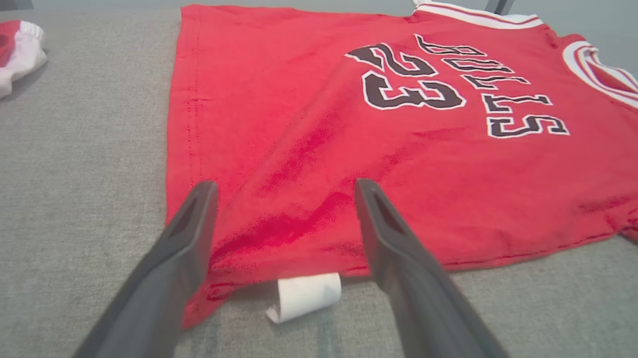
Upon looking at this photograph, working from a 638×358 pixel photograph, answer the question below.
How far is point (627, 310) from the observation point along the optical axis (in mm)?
181

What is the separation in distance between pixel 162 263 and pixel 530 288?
0.570 ft

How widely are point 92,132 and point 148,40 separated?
135 millimetres

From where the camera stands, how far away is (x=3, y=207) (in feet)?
0.511

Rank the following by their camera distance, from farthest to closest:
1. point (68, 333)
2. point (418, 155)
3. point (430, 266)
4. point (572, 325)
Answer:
point (418, 155) > point (572, 325) > point (68, 333) > point (430, 266)

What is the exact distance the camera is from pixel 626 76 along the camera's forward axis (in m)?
0.335

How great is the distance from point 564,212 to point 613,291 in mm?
43

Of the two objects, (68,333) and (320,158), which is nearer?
(68,333)

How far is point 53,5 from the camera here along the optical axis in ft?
1.851

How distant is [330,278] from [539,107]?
231 millimetres

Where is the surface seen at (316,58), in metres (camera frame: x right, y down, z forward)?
(-0.002, -0.099, 0.278)

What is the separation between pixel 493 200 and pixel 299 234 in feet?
0.372

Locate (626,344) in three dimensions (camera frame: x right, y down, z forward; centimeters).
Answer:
(14.2, 7.6, 17.2)

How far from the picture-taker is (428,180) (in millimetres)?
203

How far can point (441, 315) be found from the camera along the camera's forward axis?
6.7 centimetres

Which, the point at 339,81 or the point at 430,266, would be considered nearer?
the point at 430,266

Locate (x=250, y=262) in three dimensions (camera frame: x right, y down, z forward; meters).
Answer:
(-0.027, 0.033, 0.138)

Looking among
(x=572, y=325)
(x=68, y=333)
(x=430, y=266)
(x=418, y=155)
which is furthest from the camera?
(x=418, y=155)

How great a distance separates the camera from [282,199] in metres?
0.162

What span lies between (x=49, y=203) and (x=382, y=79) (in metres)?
0.231

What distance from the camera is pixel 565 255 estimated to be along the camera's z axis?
0.632 feet

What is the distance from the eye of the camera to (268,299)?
153mm

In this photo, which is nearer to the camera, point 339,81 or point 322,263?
point 322,263
